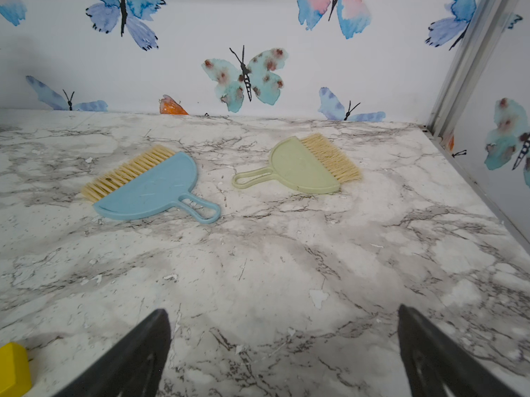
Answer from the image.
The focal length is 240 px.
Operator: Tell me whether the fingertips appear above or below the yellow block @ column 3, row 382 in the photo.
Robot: above
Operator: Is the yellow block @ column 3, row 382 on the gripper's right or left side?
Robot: left
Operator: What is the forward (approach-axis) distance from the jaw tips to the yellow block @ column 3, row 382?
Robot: 1.2 cm
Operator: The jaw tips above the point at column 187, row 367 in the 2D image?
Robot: yes
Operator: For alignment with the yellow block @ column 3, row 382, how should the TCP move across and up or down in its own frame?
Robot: 15.9 cm left, 6.7 cm down
